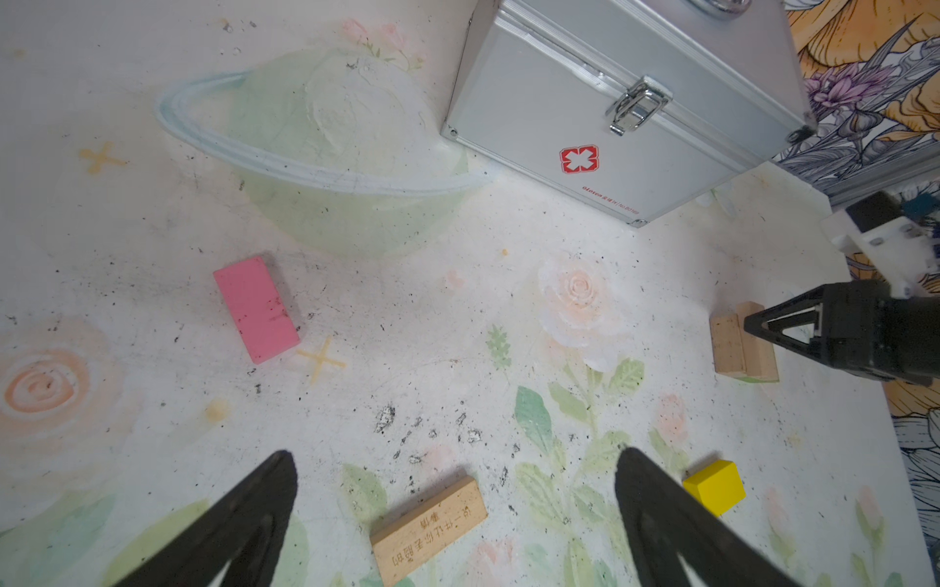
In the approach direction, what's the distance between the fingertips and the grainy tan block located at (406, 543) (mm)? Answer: 56
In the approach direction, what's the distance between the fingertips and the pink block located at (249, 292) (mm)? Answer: 127
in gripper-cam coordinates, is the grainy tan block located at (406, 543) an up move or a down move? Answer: down
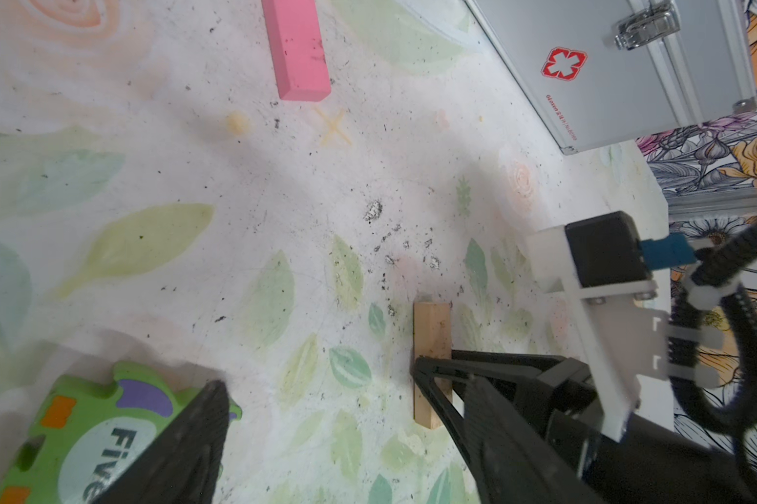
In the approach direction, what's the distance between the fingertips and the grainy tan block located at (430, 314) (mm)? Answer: 112
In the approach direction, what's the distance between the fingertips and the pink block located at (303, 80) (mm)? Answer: 140
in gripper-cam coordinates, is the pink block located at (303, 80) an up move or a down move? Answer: up
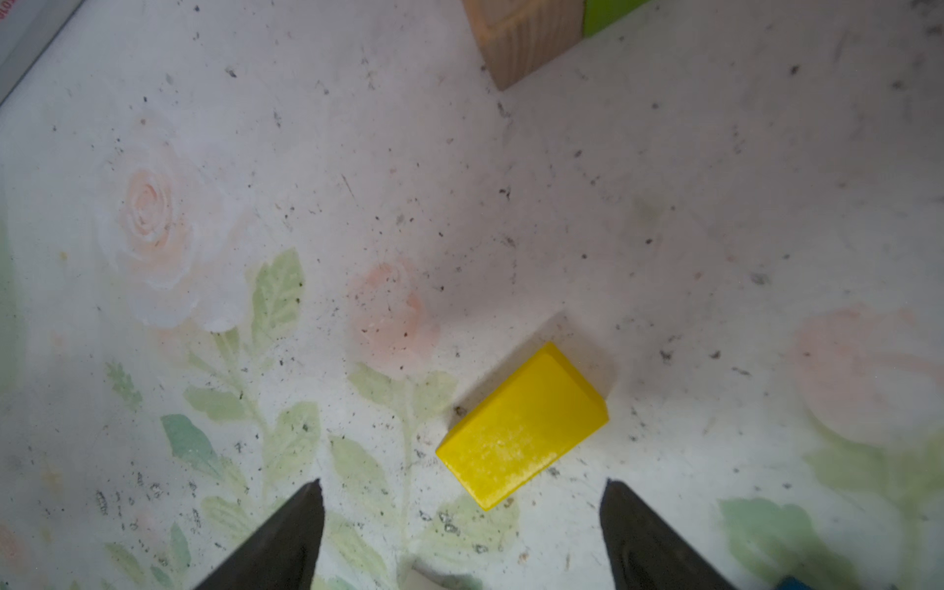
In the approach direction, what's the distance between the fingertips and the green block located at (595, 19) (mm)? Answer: 61
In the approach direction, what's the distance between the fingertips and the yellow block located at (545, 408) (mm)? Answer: 26
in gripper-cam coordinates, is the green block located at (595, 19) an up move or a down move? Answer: up
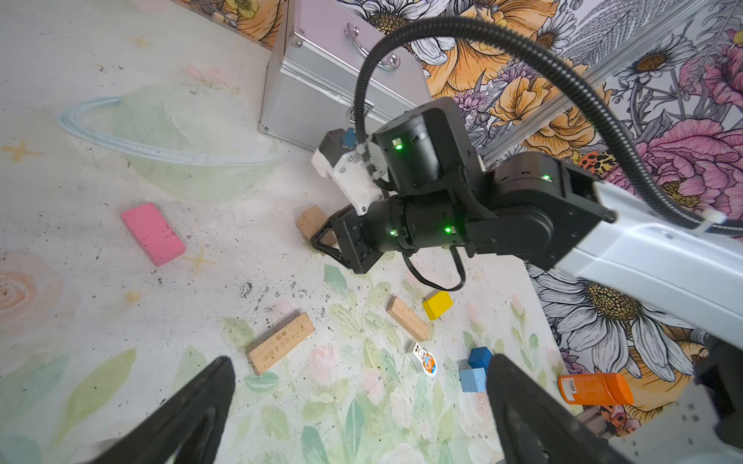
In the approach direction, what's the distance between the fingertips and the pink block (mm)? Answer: 175
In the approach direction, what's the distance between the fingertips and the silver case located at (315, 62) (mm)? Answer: 328
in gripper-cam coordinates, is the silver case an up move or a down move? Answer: up
